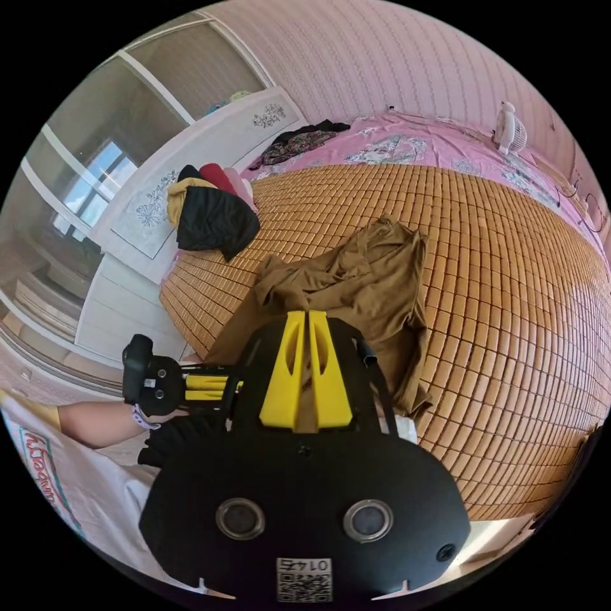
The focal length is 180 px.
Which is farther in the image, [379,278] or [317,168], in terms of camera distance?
[317,168]

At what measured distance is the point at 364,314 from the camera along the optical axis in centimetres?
26.5

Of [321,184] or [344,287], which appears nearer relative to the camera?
[344,287]

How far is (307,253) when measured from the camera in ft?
1.217

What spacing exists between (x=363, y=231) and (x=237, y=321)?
1.066 feet

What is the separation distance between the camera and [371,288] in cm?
27.5

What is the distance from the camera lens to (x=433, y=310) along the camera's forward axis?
22.6cm

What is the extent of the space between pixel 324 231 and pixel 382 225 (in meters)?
0.128

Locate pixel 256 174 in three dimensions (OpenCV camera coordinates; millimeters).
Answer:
(-277, -752, 790)

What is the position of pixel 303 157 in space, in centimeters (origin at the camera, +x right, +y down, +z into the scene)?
(-1.5, -72.4, 65.5)

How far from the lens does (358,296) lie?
27.4cm

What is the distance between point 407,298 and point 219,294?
17.17 inches

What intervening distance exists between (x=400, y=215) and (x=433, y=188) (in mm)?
148

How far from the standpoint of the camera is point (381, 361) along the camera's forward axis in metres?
0.233

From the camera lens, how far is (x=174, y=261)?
0.758 m

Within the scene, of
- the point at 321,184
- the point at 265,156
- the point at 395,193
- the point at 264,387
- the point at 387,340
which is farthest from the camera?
the point at 265,156

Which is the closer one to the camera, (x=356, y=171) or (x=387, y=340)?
(x=387, y=340)

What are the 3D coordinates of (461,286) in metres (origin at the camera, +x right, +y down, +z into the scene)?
(0.244, -0.040, 0.217)

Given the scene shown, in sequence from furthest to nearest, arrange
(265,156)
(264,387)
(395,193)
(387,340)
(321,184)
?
(265,156), (321,184), (395,193), (387,340), (264,387)

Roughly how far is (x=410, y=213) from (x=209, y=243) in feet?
1.842

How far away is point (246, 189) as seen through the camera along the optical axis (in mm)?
552

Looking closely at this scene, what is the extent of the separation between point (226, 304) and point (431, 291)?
0.431 meters

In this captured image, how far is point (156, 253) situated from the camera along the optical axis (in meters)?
0.703
